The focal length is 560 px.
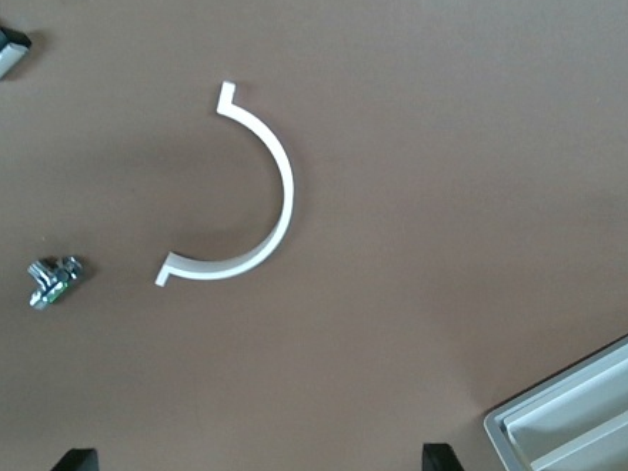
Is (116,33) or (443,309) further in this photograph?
(443,309)

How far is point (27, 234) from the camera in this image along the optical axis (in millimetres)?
509

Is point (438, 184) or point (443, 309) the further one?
point (443, 309)

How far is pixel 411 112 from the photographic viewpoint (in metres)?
0.484

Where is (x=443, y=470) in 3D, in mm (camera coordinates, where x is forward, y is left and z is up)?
(131, -31, -56)

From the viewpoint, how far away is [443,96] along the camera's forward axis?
48.1 centimetres

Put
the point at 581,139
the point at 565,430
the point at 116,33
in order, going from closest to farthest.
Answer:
the point at 116,33 < the point at 581,139 < the point at 565,430

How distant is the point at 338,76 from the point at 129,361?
346 mm

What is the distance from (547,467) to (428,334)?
0.156 meters

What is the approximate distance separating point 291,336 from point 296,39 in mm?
278

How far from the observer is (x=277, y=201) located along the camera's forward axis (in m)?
0.506

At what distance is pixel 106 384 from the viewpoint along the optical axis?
56.3 centimetres

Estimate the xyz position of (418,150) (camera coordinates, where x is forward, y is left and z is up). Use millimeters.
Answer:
(495, -93, 75)

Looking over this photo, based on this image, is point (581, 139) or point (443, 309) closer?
point (581, 139)

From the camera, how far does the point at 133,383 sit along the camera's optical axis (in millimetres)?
563

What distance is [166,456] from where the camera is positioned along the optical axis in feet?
1.946

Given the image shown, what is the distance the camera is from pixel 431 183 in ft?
1.656

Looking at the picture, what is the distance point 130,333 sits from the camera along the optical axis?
0.544m

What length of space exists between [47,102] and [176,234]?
0.520 ft

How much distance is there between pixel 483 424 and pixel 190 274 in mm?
348

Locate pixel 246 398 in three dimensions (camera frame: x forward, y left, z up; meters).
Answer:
(0.572, 0.071, -0.171)

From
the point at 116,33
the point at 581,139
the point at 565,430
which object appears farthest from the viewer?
the point at 565,430

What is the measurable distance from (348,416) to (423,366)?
0.314 ft
